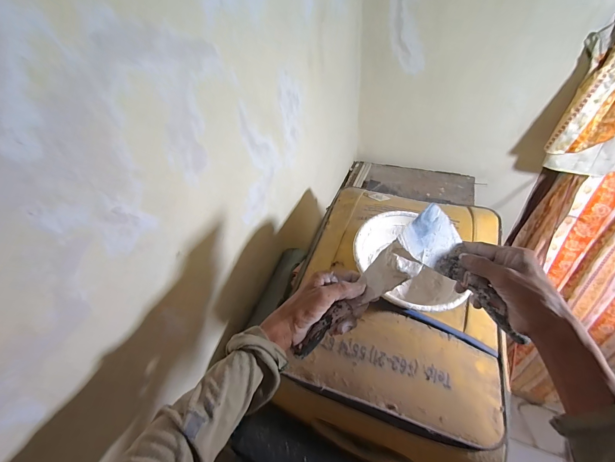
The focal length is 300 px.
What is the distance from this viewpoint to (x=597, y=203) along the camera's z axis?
1.20 meters

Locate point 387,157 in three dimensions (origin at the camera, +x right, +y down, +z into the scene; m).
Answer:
(0.364, -0.335, 1.374)

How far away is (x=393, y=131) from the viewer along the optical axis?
130.2 centimetres

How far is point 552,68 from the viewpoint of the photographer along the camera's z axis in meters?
0.99

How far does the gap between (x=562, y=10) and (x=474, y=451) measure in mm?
1194

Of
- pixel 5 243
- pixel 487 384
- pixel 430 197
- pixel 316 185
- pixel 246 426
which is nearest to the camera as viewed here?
pixel 5 243

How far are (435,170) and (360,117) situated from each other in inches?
16.16

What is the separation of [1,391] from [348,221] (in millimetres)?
588

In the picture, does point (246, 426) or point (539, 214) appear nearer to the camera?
point (246, 426)

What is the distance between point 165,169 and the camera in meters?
0.41

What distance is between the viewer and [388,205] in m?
0.73

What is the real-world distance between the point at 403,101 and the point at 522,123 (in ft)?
1.44

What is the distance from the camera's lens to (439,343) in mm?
505

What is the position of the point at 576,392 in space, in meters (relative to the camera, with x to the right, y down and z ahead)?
(0.263, 0.157, 0.296)

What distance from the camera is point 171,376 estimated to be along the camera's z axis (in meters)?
0.52

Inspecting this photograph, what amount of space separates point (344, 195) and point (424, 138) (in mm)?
703

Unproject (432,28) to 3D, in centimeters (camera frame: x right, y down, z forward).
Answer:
(43.1, -69.7, 104.4)

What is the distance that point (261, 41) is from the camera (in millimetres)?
574

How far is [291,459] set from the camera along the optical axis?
0.52 meters

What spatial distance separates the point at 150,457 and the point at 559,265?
175.0 centimetres

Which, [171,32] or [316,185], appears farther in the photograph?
[316,185]

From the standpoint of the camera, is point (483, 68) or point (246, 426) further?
point (483, 68)

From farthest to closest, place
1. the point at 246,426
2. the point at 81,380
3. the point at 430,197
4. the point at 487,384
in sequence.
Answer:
the point at 430,197
the point at 246,426
the point at 487,384
the point at 81,380
